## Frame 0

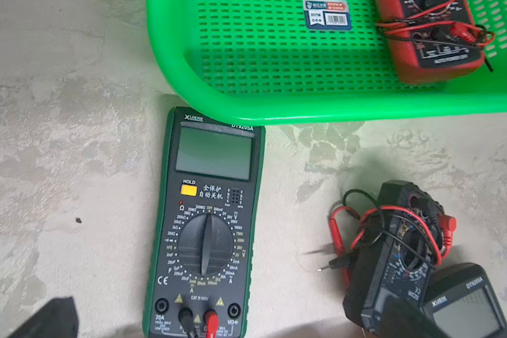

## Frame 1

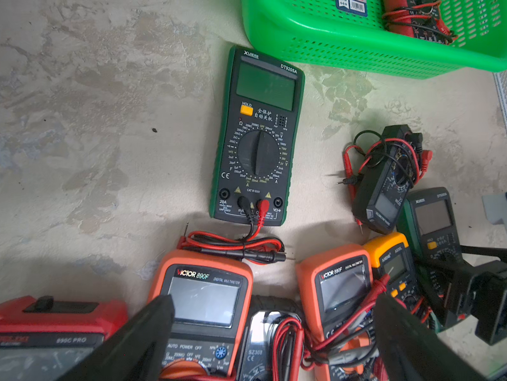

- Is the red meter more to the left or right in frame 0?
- Right.
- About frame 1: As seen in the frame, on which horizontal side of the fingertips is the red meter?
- Left.
